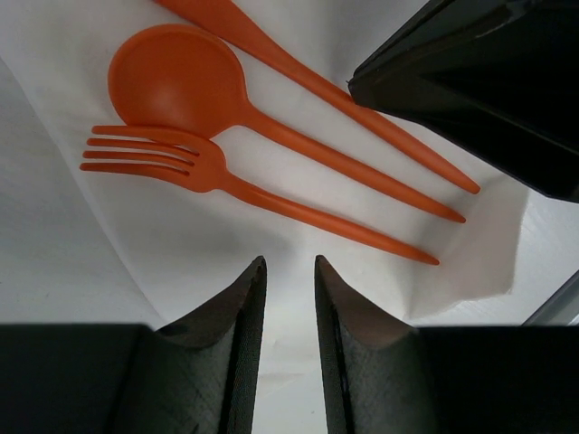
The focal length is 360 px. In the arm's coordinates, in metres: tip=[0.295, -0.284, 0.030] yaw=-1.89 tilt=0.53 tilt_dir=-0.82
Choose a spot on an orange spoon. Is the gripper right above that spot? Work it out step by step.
Orange spoon: pixel (175, 77)
Spot straight below the gripper: (280, 247)
Gap right in the picture ~ -0.035 m
Gap up in the picture ~ 0.072 m
Picture right, in the arm's axes = (cos(yaw), sin(yaw)) = (cos(-1.89), sin(-1.89)) = (-0.314, -0.949)
Picture up, in the arm's axes = (-sin(yaw), cos(yaw)) = (0.949, -0.314)
Move = gap right * picture right + gap up * picture up = -0.035 * (-0.314, -0.949) + 0.072 * (0.949, -0.314) = (0.079, 0.011) m
Target = tip + move = (0.295, -0.284) + (0.079, 0.011) = (0.374, -0.273) m
Length of the move = sqrt(0.079**2 + 0.011**2) = 0.080 m
Lined up (within 0.02 m)? 0.080 >= 0.02, so no
